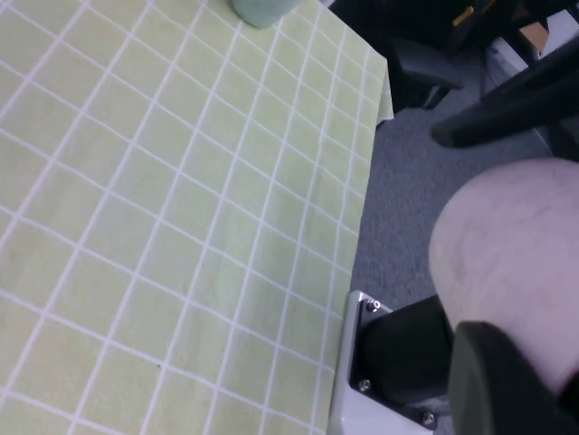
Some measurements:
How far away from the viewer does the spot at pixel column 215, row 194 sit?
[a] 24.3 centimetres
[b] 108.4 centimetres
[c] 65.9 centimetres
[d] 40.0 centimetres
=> d
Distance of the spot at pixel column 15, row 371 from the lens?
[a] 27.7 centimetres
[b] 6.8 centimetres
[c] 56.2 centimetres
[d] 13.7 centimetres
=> a
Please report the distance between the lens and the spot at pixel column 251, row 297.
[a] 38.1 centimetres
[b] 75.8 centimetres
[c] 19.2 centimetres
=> a
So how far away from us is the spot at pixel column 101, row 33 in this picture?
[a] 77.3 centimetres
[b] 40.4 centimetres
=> b
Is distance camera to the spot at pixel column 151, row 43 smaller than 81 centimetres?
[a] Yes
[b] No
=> a
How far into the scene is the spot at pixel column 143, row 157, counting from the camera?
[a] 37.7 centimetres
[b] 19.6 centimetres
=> a
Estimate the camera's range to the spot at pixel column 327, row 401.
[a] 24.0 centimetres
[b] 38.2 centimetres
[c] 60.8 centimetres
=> b
